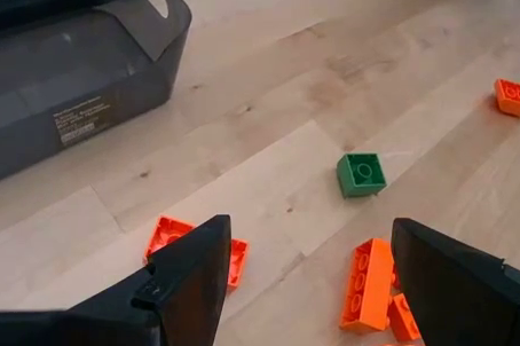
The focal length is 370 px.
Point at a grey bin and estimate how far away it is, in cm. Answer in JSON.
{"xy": [24, 88], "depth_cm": 29.5}
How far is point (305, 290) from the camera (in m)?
0.282
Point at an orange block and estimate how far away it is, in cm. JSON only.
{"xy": [515, 95], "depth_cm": 42.9}
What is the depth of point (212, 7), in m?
0.391
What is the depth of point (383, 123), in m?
0.382
